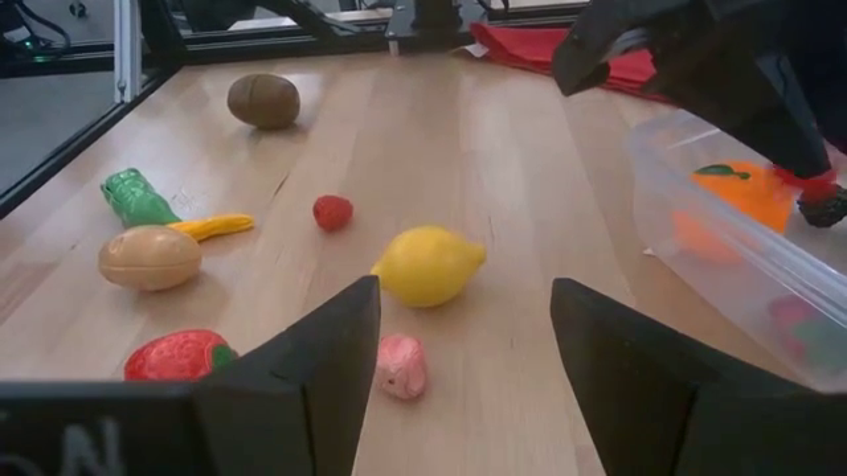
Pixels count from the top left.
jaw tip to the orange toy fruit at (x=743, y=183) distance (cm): 19.8
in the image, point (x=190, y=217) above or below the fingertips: above
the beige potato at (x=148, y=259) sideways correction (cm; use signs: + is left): 17.1
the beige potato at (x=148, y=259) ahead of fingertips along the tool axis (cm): 13.3
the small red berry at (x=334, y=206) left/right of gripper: left
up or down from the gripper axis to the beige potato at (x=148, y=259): down
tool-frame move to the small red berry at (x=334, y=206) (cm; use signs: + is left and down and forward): (7.2, 3.0, 18.7)
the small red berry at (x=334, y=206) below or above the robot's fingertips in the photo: above
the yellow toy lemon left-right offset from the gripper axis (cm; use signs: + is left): 0.7
